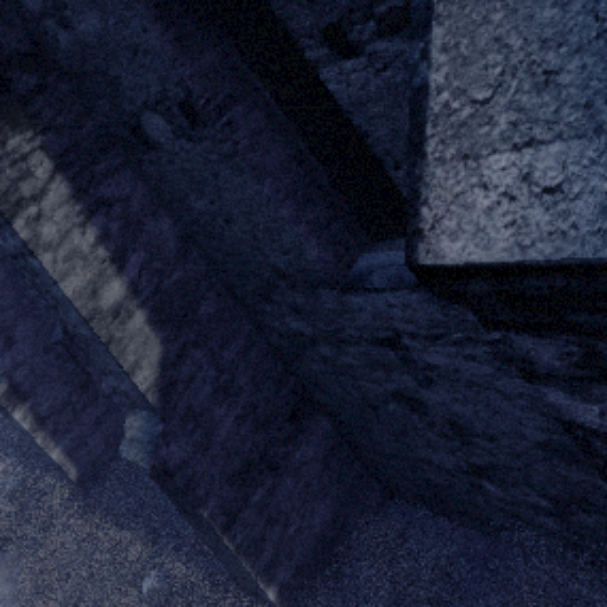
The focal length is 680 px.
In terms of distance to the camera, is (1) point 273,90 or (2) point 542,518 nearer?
(1) point 273,90

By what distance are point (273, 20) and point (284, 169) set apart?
1119 millimetres

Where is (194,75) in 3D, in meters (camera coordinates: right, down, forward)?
(-0.69, -1.47, 4.17)

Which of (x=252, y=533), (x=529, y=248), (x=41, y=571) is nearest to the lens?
(x=529, y=248)

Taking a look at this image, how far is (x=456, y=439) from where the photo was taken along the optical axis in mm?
5565

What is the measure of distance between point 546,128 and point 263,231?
10.7 ft

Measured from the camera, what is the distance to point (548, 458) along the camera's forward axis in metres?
5.04

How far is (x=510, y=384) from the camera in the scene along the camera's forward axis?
15.3ft

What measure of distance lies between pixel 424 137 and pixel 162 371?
3.99m

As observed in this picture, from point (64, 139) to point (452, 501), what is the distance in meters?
4.33

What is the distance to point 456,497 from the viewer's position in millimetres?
6283

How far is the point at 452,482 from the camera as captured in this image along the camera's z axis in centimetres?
613

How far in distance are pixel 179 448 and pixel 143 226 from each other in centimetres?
179

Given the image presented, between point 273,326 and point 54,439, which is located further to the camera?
point 54,439

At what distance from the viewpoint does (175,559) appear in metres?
7.70

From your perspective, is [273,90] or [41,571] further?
[41,571]

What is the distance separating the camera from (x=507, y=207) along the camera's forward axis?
6.17ft

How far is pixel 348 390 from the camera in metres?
6.03

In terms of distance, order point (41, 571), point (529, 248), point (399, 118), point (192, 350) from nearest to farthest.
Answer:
1. point (529, 248)
2. point (399, 118)
3. point (192, 350)
4. point (41, 571)

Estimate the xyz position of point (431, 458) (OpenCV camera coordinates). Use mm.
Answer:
(928, 1140, 6046)

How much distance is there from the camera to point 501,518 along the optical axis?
6.00 metres

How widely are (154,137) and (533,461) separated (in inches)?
132

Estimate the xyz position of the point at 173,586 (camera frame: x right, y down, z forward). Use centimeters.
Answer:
(-144, 288, 779)
